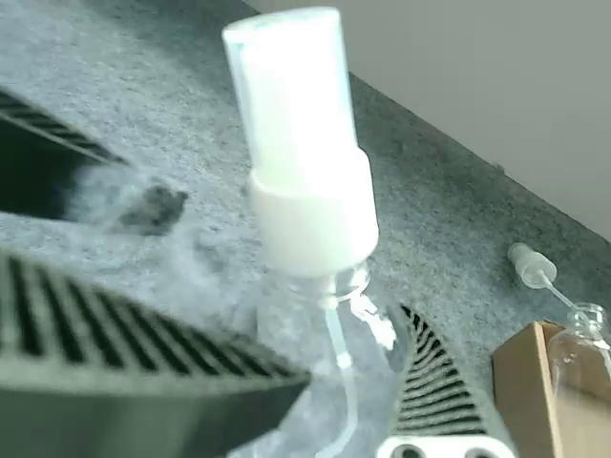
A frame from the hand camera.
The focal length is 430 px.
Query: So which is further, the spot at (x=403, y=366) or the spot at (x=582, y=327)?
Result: The spot at (x=582, y=327) is farther.
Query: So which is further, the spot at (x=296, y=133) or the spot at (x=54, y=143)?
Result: The spot at (x=54, y=143) is farther.
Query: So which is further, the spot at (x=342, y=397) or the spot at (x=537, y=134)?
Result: The spot at (x=537, y=134) is farther.
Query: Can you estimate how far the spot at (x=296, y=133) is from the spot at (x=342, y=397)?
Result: Best guess: 5.2 cm.
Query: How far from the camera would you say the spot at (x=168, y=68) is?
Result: Depth: 34.8 cm.
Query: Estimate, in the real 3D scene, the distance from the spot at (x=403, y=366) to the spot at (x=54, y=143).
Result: It comes to 8.5 cm.
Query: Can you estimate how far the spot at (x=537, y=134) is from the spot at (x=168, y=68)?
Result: Roughly 32.8 cm in a straight line.
